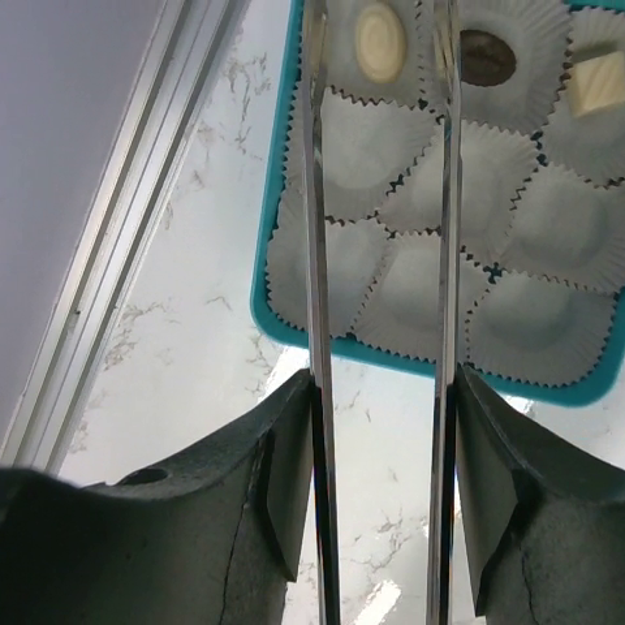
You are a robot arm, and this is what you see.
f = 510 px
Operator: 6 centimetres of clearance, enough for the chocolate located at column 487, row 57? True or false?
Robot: True
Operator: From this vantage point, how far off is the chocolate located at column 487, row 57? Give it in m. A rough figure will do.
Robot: About 0.24 metres
